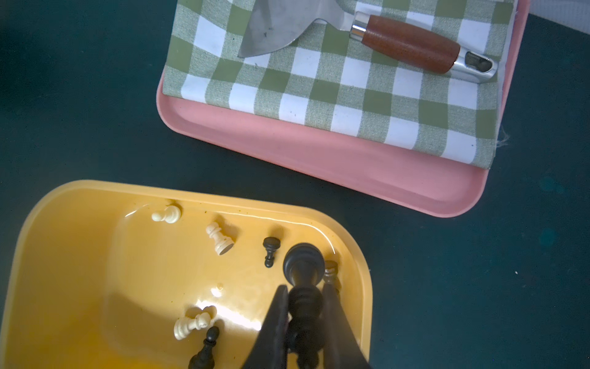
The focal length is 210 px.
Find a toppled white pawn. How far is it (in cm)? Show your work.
Position in the image: (224, 242)
Edge pixels: (207, 226), (228, 250)
Apparent size = √((228 − 207)² + (250 − 226)²) = 32 px
True size ≈ 3.1 cm
Distance from the camera = focal length × true size / apparent size = 210 × 3.1 / 32 = 20.3 cm
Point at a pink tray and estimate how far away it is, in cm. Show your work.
Position in the image: (437, 186)
Edge pixels: (156, 102), (479, 198)
Apparent size = √((479 − 156)² + (198 − 102)²) = 337 px
True size ≈ 30.4 cm
Distance from the camera = focal length × true size / apparent size = 210 × 30.4 / 337 = 18.9 cm
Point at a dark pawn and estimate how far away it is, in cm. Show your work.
Position in the image: (271, 242)
Edge pixels: (271, 236), (271, 266)
Apparent size = 266 − 236 = 30 px
True size ≈ 2.6 cm
Distance from the camera = focal length × true size / apparent size = 210 × 2.6 / 30 = 18.2 cm
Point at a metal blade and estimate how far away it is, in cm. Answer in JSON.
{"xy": [279, 18], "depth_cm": 19.8}
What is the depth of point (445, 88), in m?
0.186
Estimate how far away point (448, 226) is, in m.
0.190
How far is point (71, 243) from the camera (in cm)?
16.3
